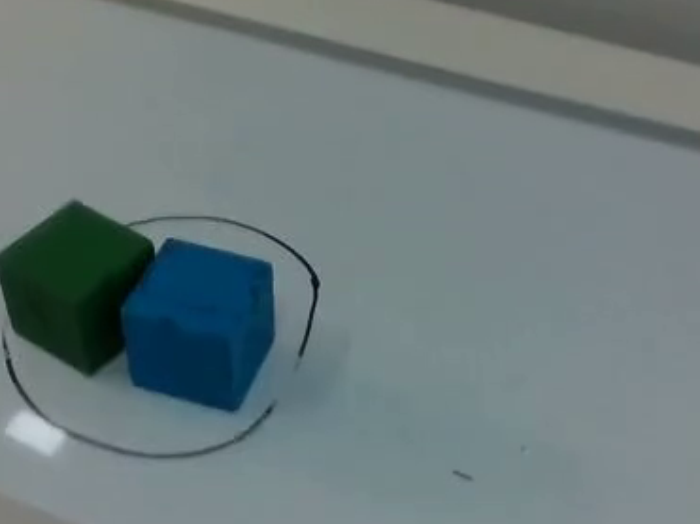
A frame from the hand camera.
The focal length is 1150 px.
I'd like to know the width of the green cube at pixel [70, 276]. [inches]
=> 2.2 in
